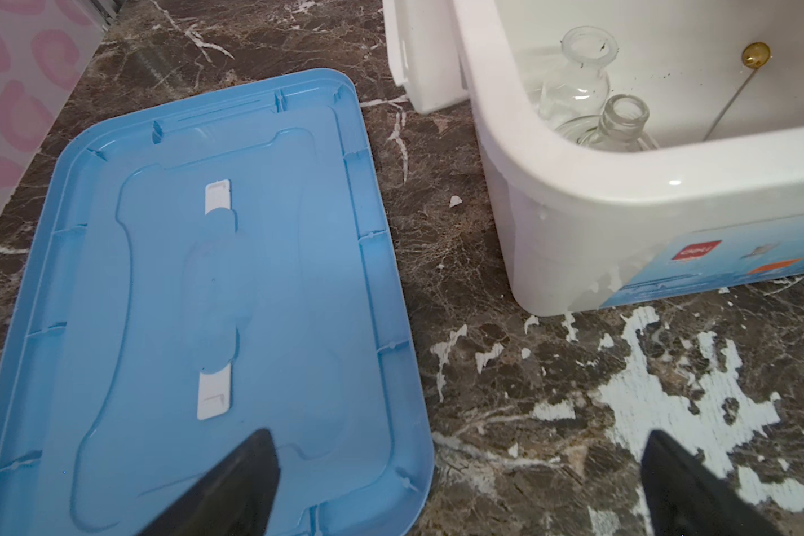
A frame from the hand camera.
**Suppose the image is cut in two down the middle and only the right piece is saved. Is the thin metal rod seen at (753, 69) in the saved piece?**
yes

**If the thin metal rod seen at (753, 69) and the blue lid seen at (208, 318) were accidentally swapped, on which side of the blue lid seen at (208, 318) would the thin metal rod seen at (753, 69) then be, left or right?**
left

